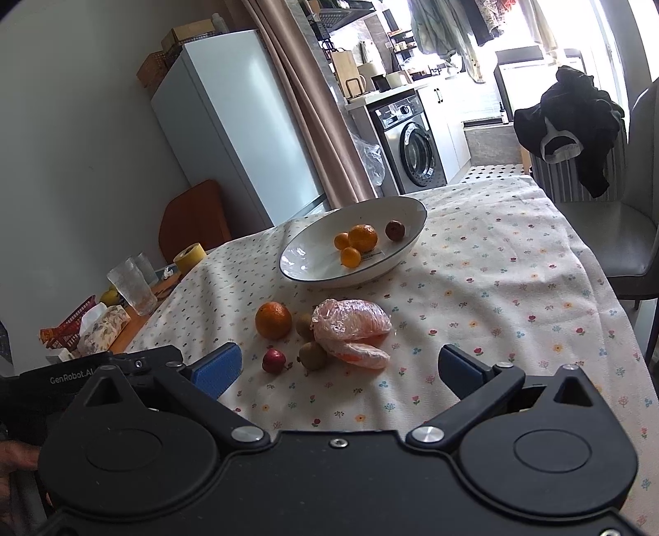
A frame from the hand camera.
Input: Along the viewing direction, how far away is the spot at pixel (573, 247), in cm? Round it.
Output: around 25 centimetres
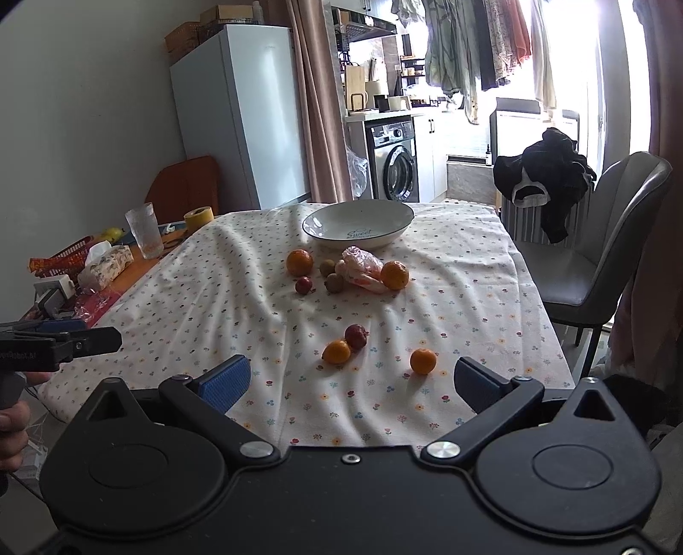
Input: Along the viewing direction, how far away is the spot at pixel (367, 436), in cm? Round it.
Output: around 24 centimetres
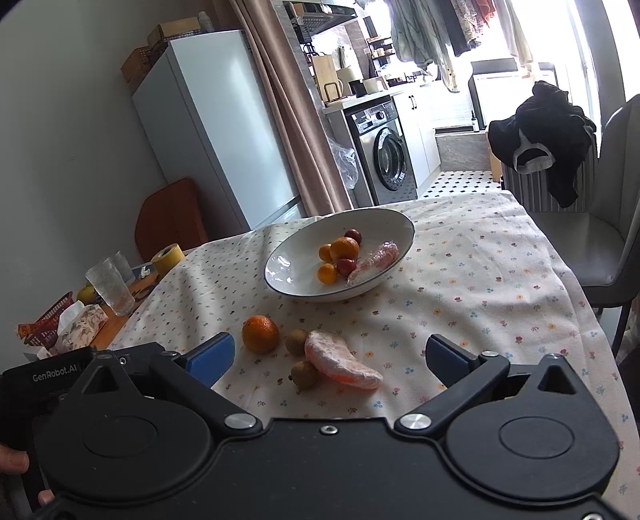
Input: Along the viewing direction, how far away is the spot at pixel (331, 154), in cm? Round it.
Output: around 134 centimetres
